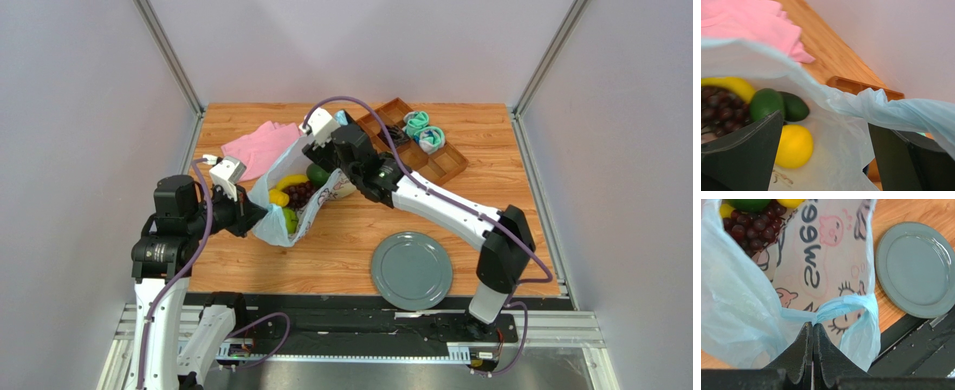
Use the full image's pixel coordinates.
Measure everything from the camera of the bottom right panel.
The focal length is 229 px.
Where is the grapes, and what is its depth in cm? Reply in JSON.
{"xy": [752, 223], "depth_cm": 38.2}
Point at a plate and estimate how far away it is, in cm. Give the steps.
Location: (918, 268)
Opposite edges: (895, 224), (941, 315)
Apparent size = sqrt((941 - 895)**2 + (315 - 224)**2) = 102 px
Physical size ~ 22.2 cm
Distance from the camera = focal length * physical size / apparent size = 229 * 22.2 / 102 = 49.8 cm
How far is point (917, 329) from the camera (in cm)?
48.6
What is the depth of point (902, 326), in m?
0.482
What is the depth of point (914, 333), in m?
0.483
